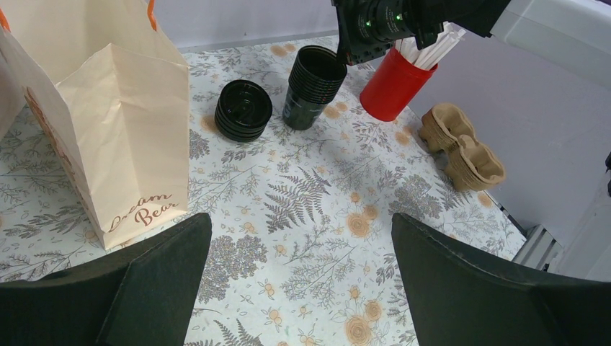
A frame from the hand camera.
* **the bag located at (x=98, y=66) left-right relation to gripper:** left
* **viewer distance to the bag located at (x=98, y=66):** 21.8 centimeters
